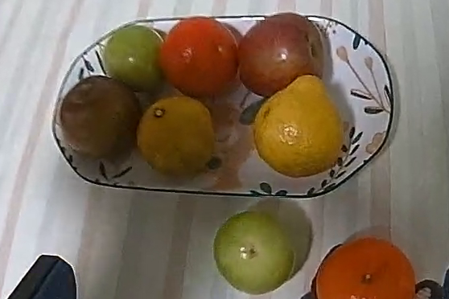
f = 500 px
If a zoomed-in crop is centered on the orange at [365, 284] and I want it on the red apple at [281, 48] instead, which way do I slide the crop, left or right? Answer in JSON. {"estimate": "left"}
Which way should a virtual pan shift the view, left or right, so that the orange at [365, 284] drifts toward the edge? Answer in JSON. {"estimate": "left"}
